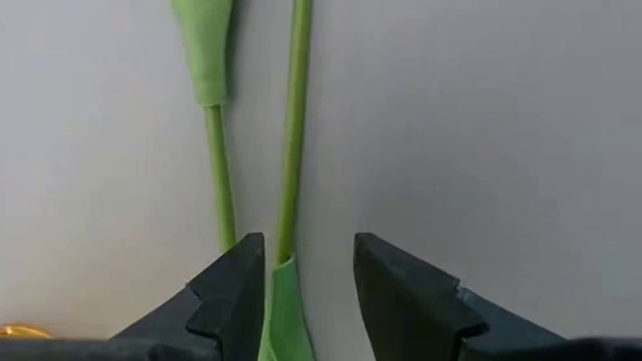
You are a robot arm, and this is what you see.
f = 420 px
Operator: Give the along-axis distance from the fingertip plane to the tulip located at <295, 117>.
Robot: 0.6 in
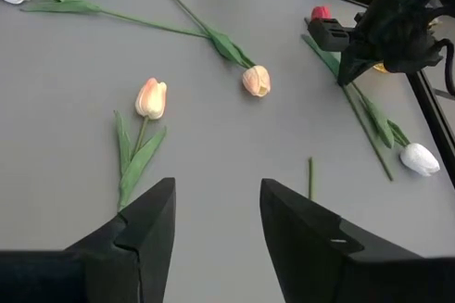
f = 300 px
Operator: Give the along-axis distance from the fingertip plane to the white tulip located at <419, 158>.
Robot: 10.2 in
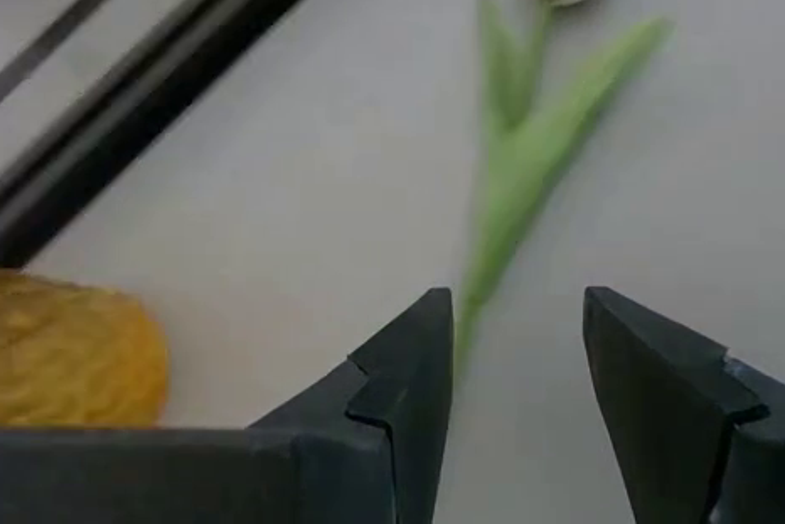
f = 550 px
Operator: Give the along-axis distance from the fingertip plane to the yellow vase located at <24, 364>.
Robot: 0.8 in
